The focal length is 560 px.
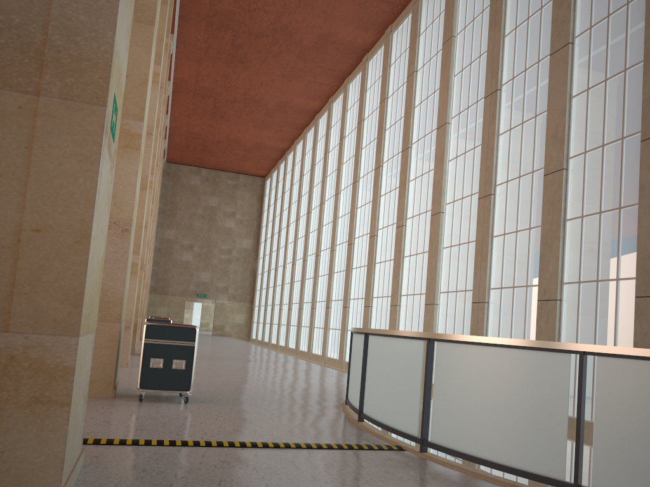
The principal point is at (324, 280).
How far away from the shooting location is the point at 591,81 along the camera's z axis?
14462mm

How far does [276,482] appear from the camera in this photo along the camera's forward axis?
6.07m

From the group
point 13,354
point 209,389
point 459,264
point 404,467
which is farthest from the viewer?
point 459,264

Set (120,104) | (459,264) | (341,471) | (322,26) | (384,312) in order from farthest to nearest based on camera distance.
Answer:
1. (322,26)
2. (384,312)
3. (459,264)
4. (341,471)
5. (120,104)

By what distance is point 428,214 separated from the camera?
22561 millimetres

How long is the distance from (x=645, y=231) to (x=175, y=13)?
25.9 meters

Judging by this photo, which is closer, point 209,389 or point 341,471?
point 341,471

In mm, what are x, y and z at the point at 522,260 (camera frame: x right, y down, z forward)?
(5775, -586, 16459)

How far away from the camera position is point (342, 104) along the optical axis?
3536 centimetres

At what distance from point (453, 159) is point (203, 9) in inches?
641

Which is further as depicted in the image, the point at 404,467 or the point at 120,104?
the point at 404,467

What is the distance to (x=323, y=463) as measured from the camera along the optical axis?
7.13 meters

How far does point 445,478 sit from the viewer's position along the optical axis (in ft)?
22.6

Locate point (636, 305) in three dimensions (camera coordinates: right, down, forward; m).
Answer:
(6.77, 0.54, 12.20)

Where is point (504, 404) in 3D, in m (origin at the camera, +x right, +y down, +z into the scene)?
(2.25, 1.56, 7.03)

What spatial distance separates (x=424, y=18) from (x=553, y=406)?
74.6 ft

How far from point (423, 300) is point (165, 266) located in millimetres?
40434

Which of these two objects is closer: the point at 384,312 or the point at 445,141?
the point at 445,141

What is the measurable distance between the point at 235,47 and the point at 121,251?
24.7 meters

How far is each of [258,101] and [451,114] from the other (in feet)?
70.6

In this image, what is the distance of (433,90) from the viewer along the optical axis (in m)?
23.4

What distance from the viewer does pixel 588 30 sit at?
582 inches

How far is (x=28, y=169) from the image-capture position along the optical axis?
4861 mm
